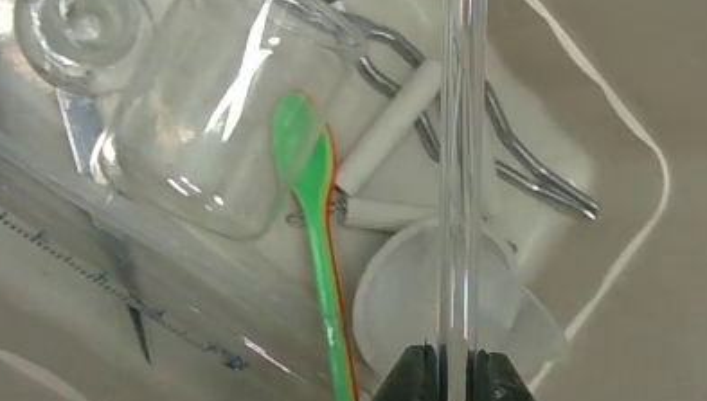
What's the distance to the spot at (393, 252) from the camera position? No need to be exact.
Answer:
approx. 29 cm
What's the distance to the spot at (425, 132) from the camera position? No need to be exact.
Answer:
approx. 29 cm
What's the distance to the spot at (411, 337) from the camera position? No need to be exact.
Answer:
approx. 29 cm
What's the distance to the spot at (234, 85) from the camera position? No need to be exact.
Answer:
approx. 27 cm
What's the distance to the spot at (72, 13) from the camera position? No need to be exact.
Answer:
approx. 25 cm
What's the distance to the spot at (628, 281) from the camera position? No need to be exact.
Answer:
approx. 27 cm
